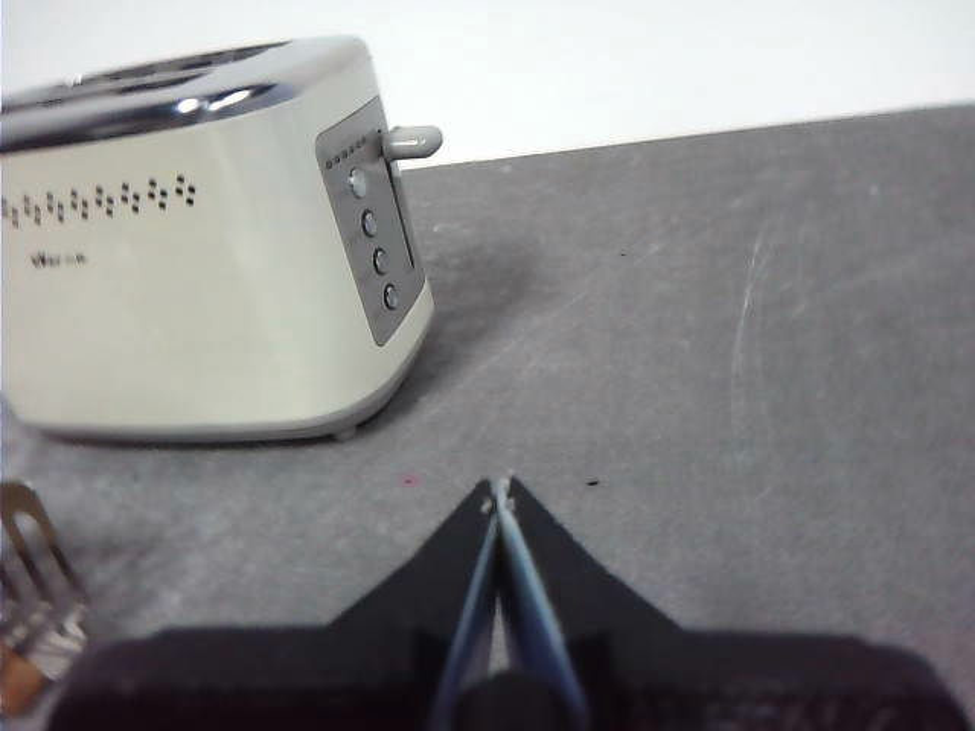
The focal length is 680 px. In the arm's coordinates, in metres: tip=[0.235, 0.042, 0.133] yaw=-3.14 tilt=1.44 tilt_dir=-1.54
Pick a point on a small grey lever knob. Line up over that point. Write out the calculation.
Small grey lever knob: pixel (413, 140)
Spot straight below the gripper: below the picture
Gap right in the picture ≈ -0.044 m
Gap up in the picture ≈ 0.270 m
Picture right, in the arm's axes = (cos(yaw), sin(yaw)) = (cos(-3.14), sin(-3.14)) = (-1.000, -0.002)
Picture up, in the arm's axes = (-sin(yaw), cos(yaw)) = (0.002, -1.000)
Move = gap right × picture right + gap up × picture up = -0.044 × (-1.000, -0.002) + 0.270 × (0.002, -1.000) = (0.045, -0.270) m
Goal = tip + move = (0.235, 0.042) + (0.045, -0.270) = (0.280, -0.228) m
Distance to move = √(0.045² + (-0.270)²) = 0.274 m
Already lined up (within 0.02 m)? 0.274 ≥ 0.02, so no
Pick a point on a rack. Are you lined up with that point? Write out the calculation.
Rack: pixel (34, 585)
Spot straight below the gripper: below the picture
Gap right in the picture ≈ -0.235 m
Gap up in the picture ≈ 0.132 m
Picture right, in the arm's axes = (cos(yaw), sin(yaw)) = (cos(-3.14), sin(-3.14)) = (-1.000, -0.002)
Picture up, in the arm's axes = (-sin(yaw), cos(yaw)) = (0.002, -1.000)
Move = gap right × picture right + gap up × picture up = -0.235 × (-1.000, -0.002) + 0.132 × (0.002, -1.000) = (0.235, -0.132) m
Goal = tip + move = (0.235, 0.042) + (0.235, -0.132) = (0.470, -0.090) m
Distance to move = √(0.235² + (-0.132)²) = 0.270 m
Lined up (within 0.02 m)? 0.270 ≥ 0.02, so no
